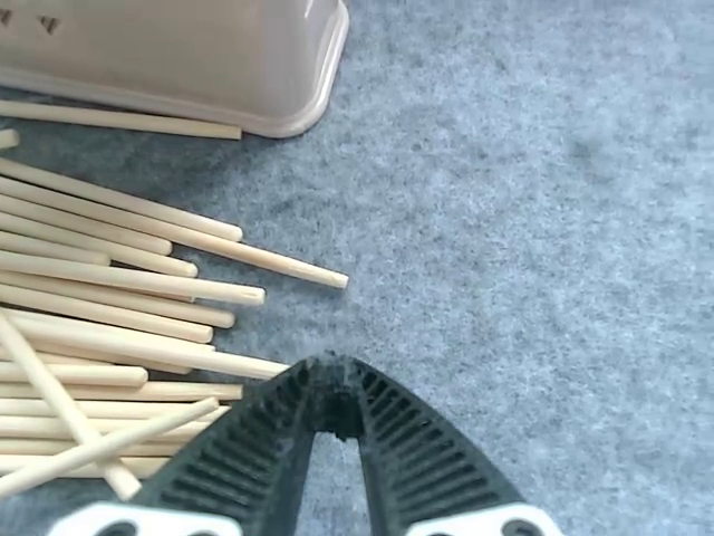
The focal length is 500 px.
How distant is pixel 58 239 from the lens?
0.16 m

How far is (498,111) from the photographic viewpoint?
0.19 meters

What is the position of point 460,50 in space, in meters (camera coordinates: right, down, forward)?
(0.036, -0.088, 0.204)

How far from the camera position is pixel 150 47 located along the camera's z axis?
0.16 metres

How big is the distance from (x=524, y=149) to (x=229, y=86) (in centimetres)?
10.8

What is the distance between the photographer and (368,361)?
15.9 cm

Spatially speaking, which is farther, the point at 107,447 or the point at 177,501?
the point at 107,447

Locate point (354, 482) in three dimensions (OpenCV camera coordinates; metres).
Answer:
(-0.005, 0.062, 0.147)

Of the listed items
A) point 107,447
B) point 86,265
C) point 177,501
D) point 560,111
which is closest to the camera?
point 177,501

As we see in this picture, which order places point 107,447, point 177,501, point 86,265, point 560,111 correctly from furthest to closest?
point 560,111 > point 86,265 > point 107,447 > point 177,501

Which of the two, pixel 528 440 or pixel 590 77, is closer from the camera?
pixel 528 440

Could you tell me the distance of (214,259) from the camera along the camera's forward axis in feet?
0.56

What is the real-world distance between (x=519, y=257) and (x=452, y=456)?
0.10 metres

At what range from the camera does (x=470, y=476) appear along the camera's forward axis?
86mm

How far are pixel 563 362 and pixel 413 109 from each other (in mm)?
106

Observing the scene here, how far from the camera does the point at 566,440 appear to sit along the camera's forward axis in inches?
6.02

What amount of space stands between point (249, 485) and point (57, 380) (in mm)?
94

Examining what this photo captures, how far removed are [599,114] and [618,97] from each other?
12 mm

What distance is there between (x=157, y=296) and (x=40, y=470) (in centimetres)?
5.6

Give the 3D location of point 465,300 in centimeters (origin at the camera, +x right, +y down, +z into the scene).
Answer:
(3.2, 1.1, 16.7)

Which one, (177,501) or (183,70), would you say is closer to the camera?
(177,501)

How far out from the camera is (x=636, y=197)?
0.599 ft

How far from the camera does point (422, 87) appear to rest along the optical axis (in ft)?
0.65
